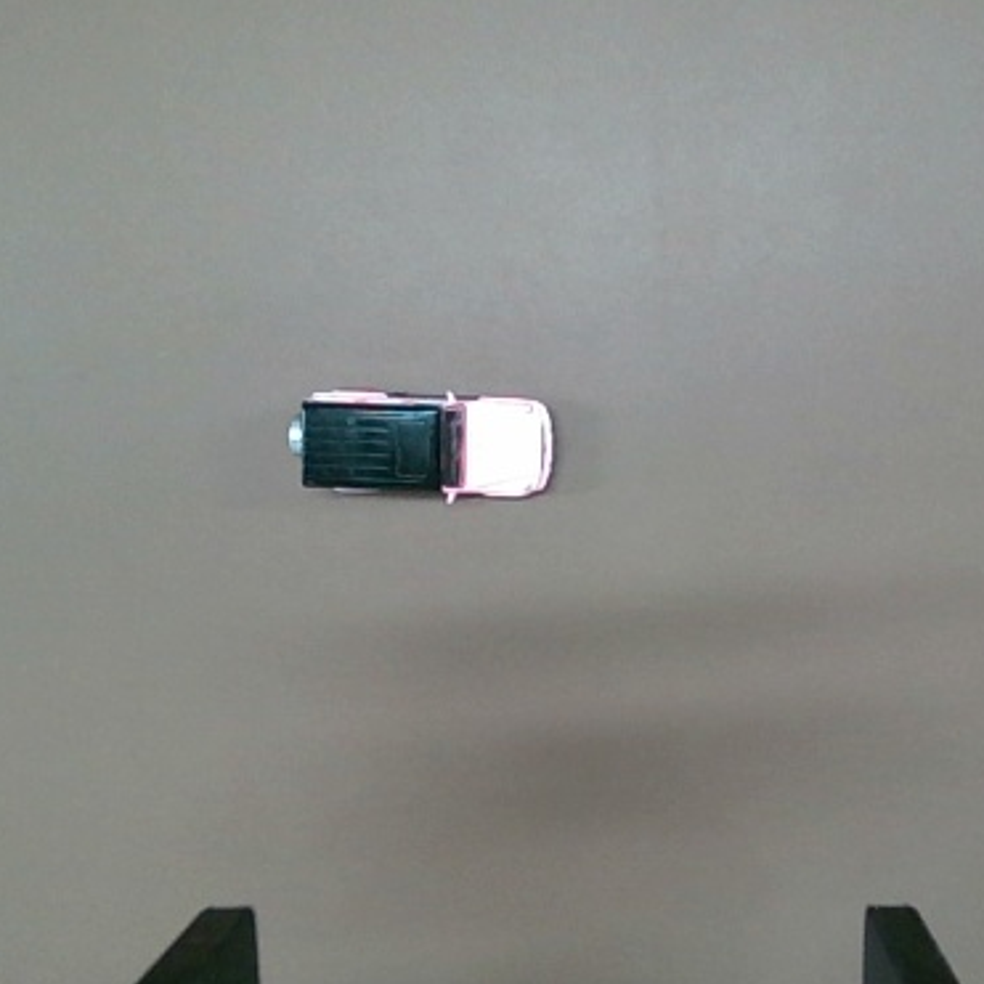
Moving forward 20 centimeters along where it's aimed, does the hand stay short of the jeep near x=425, y=446? Yes or no?
yes
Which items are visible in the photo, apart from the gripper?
A toy vehicle on a plain surface.
Left or right of the gripper: the jeep near x=425, y=446?
left
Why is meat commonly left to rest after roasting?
Resting allows the juices to redistribute, so that the meat stays moist when it is carved.
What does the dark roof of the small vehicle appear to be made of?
It appears to be made of plastic.
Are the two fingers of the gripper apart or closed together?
The two fingers of the gripper are apart.
